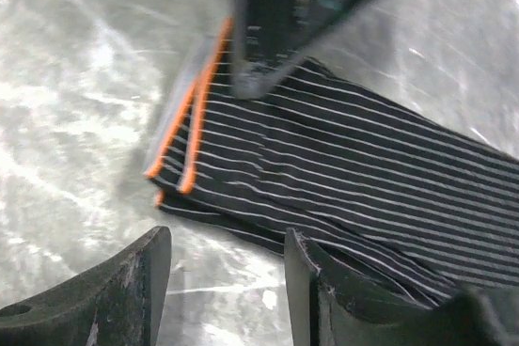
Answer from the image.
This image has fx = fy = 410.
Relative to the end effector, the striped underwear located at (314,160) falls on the right.
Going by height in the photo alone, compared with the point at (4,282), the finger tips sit higher.
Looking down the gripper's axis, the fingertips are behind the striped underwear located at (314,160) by 2.1 inches.
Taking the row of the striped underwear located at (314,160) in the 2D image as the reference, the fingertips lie below it.
